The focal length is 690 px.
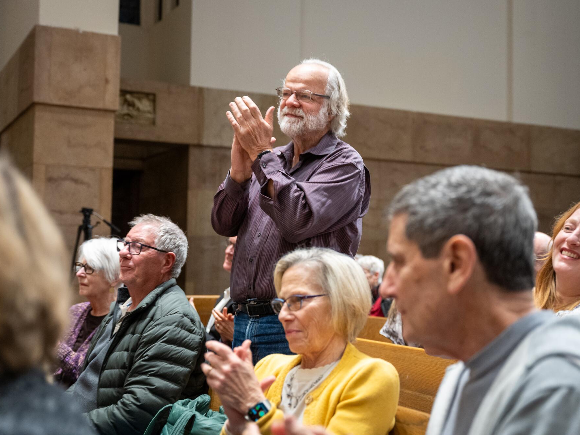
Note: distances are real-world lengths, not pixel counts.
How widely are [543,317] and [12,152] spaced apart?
711 centimetres

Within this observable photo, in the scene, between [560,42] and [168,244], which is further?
[560,42]

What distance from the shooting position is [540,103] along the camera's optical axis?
33.2 feet

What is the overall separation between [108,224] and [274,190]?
12.6 feet

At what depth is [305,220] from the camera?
2562 mm

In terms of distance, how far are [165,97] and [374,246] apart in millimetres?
3265

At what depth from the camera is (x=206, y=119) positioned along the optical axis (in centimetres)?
827

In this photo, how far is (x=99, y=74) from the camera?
6768 millimetres

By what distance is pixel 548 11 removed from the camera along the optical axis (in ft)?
33.4

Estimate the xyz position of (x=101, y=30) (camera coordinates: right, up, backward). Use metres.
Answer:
(-1.87, 1.84, -6.85)

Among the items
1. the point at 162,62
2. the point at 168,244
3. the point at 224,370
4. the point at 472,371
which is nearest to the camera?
the point at 472,371

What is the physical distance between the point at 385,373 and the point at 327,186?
83 cm

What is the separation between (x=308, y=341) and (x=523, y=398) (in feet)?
3.85

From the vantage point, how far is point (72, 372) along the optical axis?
3627 mm

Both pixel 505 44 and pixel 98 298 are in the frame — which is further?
pixel 505 44

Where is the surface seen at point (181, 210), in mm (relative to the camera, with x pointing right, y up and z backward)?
(-1318, 80, -8449)

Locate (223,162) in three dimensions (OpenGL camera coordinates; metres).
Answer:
(-0.81, 0.68, -8.42)

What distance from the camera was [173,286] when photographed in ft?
11.0

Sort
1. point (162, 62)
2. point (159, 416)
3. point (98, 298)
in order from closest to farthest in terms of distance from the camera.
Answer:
point (159, 416) → point (98, 298) → point (162, 62)

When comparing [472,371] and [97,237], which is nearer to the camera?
[472,371]

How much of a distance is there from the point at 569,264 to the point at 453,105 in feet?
23.8

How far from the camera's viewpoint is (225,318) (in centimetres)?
351

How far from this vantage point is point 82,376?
3181 mm
